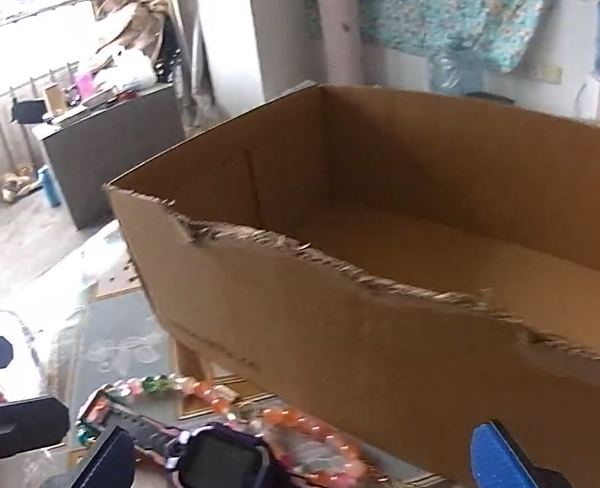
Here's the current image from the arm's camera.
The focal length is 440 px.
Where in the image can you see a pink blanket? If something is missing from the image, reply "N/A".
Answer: N/A
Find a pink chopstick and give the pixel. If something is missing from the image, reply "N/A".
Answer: N/A
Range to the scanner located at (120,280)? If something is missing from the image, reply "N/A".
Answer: N/A
